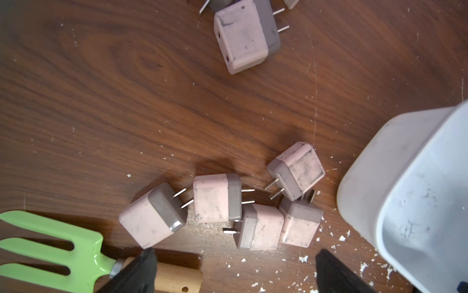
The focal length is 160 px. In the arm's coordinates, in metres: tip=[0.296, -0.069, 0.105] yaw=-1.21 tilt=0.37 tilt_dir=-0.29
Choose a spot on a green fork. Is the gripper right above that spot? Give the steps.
Green fork: pixel (88, 264)
Spot straight below the gripper: (219, 200)
Gap right in the image ≈ -0.124 m
Gap up in the image ≈ -0.054 m
Image right, in the arm's axes = (cos(yaw), sin(yaw)) = (cos(-1.21), sin(-1.21)) = (0.353, -0.936)
Image up, in the arm's axes = (-sin(yaw), cos(yaw)) = (0.936, 0.353)
Move = gap right × image right + gap up × image up = -0.124 × (0.353, -0.936) + (-0.054) × (0.936, 0.353) = (-0.094, 0.097) m
New position = tip + move = (0.296, -0.069) + (-0.094, 0.097) = (0.202, 0.028) m
Distance to move = √((-0.094)² + 0.097²) = 0.135 m
Lined up (within 0.02 m)? 0.135 ≥ 0.02, so no
